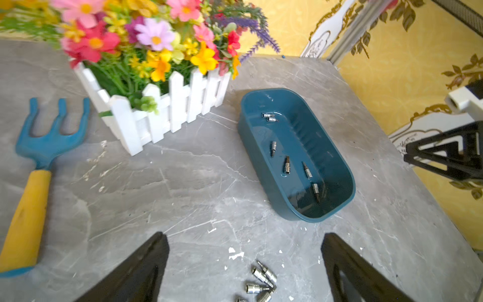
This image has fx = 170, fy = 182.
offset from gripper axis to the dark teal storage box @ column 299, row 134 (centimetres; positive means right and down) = 13.2, 6.6
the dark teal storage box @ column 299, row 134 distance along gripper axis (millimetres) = 300
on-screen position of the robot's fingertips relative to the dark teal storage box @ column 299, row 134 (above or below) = below
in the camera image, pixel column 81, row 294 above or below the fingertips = below
